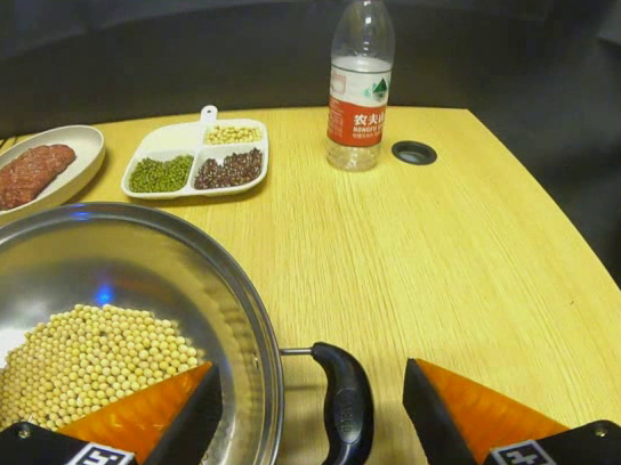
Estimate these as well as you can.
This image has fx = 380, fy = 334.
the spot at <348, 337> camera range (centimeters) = 23.6
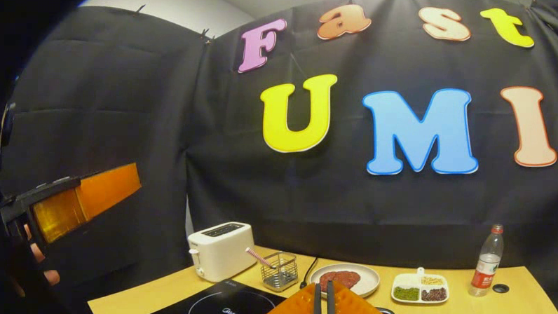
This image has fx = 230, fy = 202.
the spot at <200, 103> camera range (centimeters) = 109.1
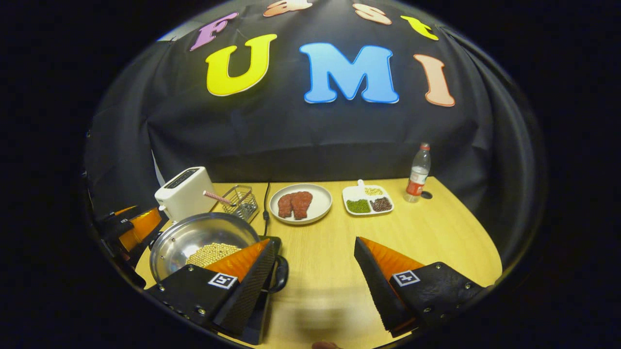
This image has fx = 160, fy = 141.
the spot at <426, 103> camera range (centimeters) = 41.9
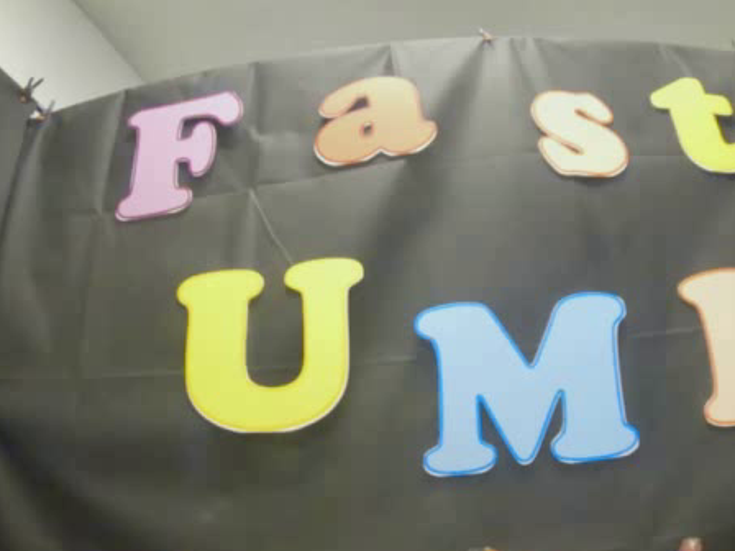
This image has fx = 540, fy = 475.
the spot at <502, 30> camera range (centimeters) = 248.1
